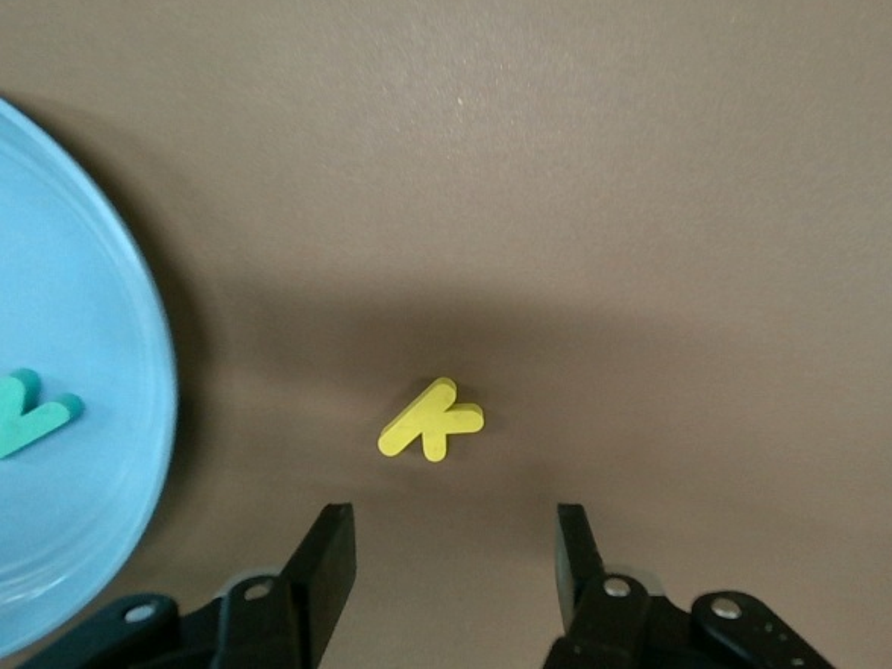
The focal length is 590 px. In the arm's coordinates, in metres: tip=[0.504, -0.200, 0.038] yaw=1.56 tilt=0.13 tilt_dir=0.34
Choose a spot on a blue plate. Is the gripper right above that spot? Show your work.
Blue plate: pixel (82, 316)
Spot straight below the gripper: (455, 457)
Gap right in the image ~ -0.121 m
Gap up in the image ~ 0.056 m
Image right, in the arm's axes = (cos(yaw), sin(yaw)) = (cos(1.56), sin(1.56)) = (0.011, 1.000)
Image up, in the arm's axes = (-sin(yaw), cos(yaw)) = (-1.000, 0.011)
Move = gap right * image right + gap up * image up = -0.121 * (0.011, 1.000) + 0.056 * (-1.000, 0.011) = (-0.057, -0.120) m
Target = tip + move = (0.504, -0.200) + (-0.057, -0.120) = (0.447, -0.320) m
Distance to move = sqrt((-0.057)**2 + (-0.120)**2) = 0.133 m
Lined up (within 0.02 m)? 0.133 >= 0.02, so no
